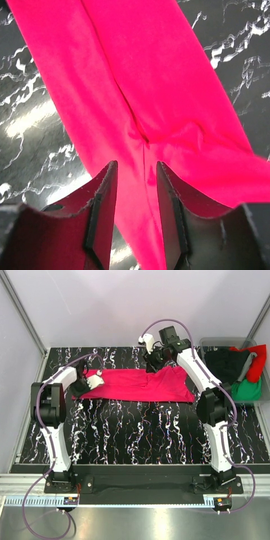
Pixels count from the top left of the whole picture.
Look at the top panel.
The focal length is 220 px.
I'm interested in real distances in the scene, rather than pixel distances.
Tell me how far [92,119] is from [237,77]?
19.4 centimetres

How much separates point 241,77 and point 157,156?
147 mm

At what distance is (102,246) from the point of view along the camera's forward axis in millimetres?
88

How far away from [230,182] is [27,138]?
27.5 cm

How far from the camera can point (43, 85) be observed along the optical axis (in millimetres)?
300

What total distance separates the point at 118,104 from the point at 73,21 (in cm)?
12.5

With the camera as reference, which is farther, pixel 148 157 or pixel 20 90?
pixel 20 90

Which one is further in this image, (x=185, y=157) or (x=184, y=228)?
(x=185, y=157)

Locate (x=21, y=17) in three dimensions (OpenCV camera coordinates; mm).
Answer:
(-151, -156, 295)

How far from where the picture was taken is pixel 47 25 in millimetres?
291

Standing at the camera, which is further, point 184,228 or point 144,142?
point 144,142

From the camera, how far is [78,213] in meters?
0.063

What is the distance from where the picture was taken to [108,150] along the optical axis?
0.289 meters

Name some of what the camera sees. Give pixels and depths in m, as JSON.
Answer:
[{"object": "pink cloth", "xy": [153, 73], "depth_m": 0.283}]

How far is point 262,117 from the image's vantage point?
0.279 meters

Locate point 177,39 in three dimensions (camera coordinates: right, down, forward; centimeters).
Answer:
(5.5, -12.2, 28.0)

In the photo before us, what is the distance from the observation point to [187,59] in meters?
0.280

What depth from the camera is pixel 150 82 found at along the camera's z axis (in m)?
0.283
